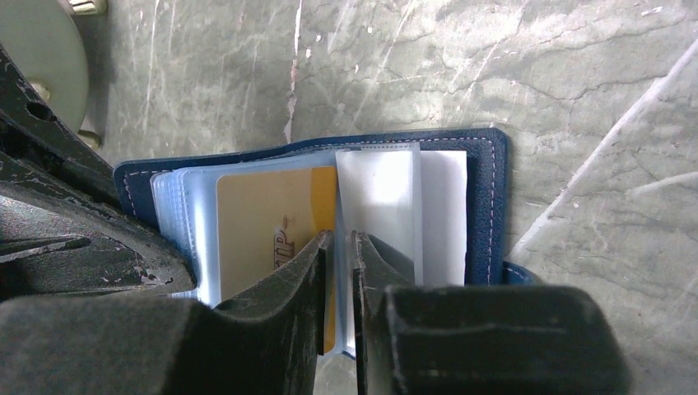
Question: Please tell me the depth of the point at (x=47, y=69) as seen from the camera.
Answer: ~31.2cm.

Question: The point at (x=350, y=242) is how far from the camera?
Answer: ~15.0cm.

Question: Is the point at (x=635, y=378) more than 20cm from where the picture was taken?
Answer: Nope.

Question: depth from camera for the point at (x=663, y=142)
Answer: ~8.5cm.

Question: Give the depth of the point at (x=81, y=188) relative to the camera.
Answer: ~12.0cm.

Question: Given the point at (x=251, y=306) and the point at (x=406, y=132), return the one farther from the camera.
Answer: The point at (x=406, y=132).

